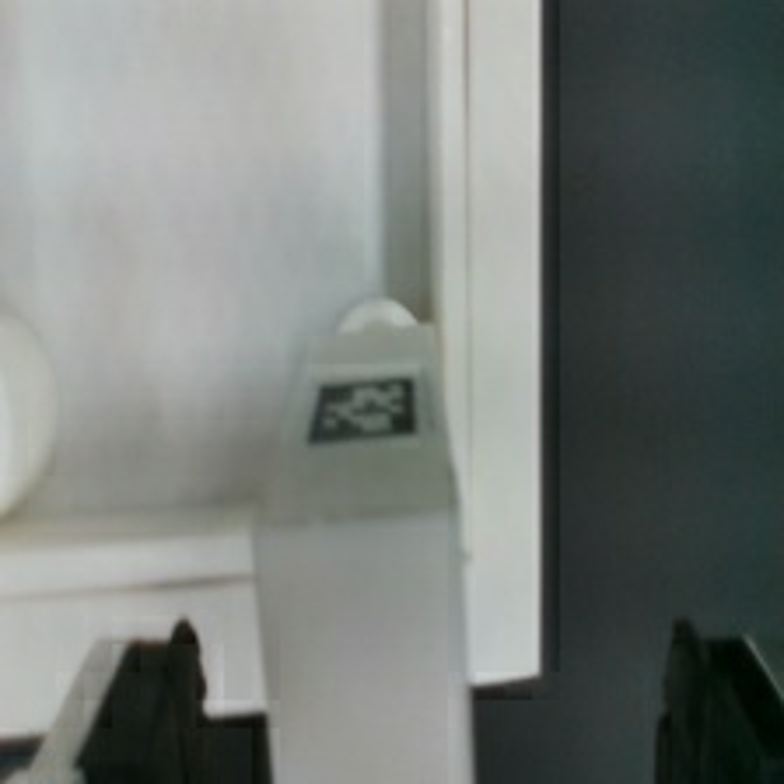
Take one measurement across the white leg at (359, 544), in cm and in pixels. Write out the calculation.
Real size: about 3.0 cm
Opposite edges: (256, 550), (459, 540)
Size in pixels = sqrt((459 - 256)^2 + (550 - 540)^2) = 203 px
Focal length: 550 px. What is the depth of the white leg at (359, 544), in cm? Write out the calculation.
Distance from the camera = focal length * real size / size in pixels = 550 * 3.0 / 203 = 8.1 cm
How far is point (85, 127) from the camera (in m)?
0.168
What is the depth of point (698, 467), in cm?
19.8
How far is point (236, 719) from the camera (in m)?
0.182
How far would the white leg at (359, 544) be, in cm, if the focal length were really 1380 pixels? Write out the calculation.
Distance from the camera = focal length * real size / size in pixels = 1380 * 3.0 / 203 = 20.4 cm
